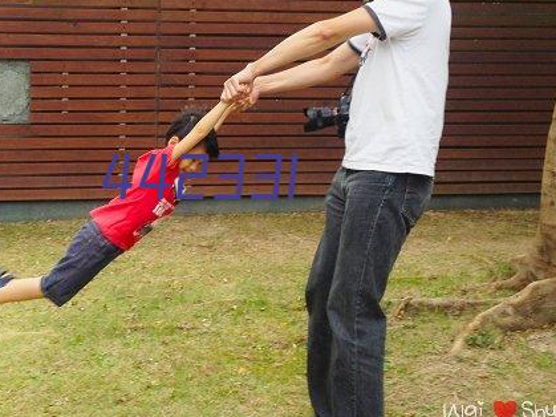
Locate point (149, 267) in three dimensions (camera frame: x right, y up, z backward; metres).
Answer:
(-0.97, -0.45, -6.29)

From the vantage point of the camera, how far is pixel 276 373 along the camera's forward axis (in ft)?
14.3

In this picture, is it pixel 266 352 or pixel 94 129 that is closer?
pixel 266 352

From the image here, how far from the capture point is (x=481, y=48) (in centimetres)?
840

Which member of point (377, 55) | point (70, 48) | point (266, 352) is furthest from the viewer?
point (70, 48)

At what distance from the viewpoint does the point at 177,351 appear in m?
4.64

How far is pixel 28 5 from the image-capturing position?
7521mm

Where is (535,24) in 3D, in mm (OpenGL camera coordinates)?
(2574, 1841, -8465)

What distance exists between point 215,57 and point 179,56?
34cm

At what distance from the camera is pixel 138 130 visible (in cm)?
790

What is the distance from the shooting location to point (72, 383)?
13.8 feet

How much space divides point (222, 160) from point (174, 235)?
3.52ft

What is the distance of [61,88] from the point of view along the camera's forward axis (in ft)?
25.2

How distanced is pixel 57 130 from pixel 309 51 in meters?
5.18

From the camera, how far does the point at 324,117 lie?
356 centimetres

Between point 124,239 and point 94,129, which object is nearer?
point 124,239

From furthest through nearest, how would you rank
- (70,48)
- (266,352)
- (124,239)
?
(70,48), (266,352), (124,239)

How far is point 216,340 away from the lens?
4812mm

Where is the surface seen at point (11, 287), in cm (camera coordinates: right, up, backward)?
(-123, -37, -382)

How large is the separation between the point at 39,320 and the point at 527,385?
2862mm

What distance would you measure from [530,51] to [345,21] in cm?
610

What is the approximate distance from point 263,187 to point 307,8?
178 cm
